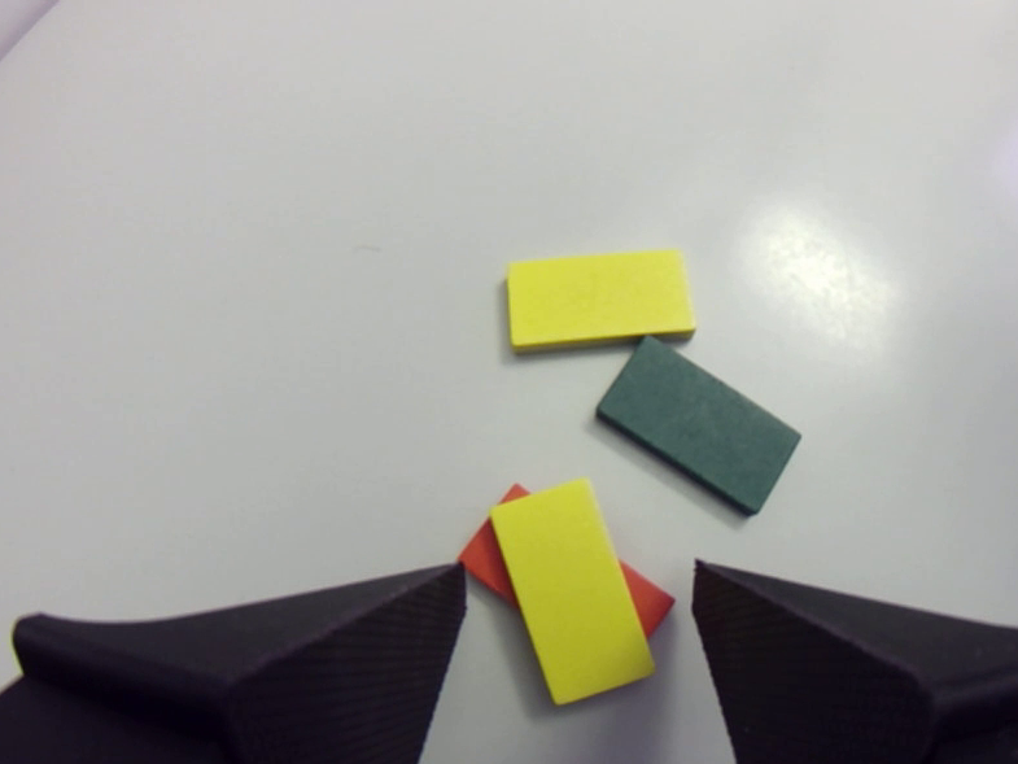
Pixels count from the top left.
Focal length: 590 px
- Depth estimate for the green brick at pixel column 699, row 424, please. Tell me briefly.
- About 4.9 in from the camera.
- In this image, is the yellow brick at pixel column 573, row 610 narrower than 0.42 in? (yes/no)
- no
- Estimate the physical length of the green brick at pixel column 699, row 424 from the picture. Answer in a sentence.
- I'd guess 1.6 in.
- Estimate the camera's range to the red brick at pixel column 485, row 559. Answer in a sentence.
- I'd say 4.7 in.
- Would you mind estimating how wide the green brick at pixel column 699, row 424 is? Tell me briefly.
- Looks like 0.9 in.
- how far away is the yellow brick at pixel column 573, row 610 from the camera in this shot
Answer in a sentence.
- I'd say 4.4 in.
